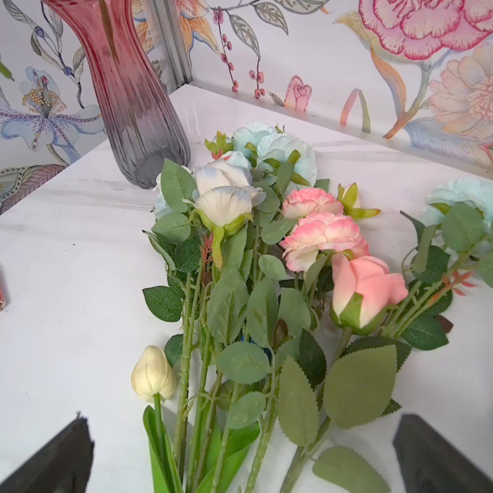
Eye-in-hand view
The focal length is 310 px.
The distance between the lens and the pink rose located at <324, 231> is 26.1 centimetres.
The separation between the fingertips and the large leaf located at <342, 467> measures 16.1 centimetres.
Moving straight along its axis, the tool tip reaches the level of the bloom located at <416, 27> after 36.0 centimetres.
Lining the jaws up with the bloom located at <416, 27> requires a translation of 19.3 centimetres to the right and 15.6 centimetres up.
